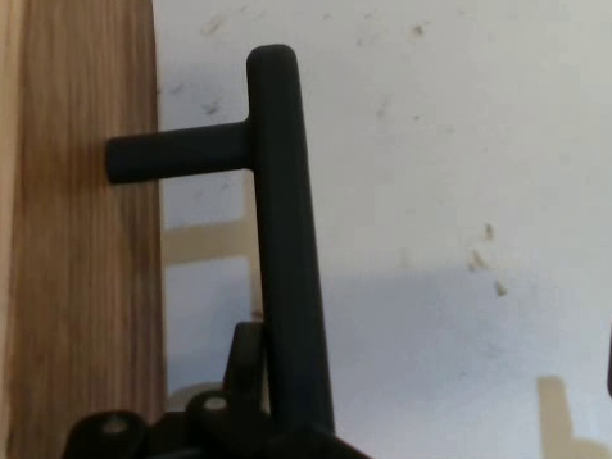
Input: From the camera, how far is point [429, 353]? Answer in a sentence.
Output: Point [429, 353] sits 25.2 cm from the camera.
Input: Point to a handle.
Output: [284, 246]
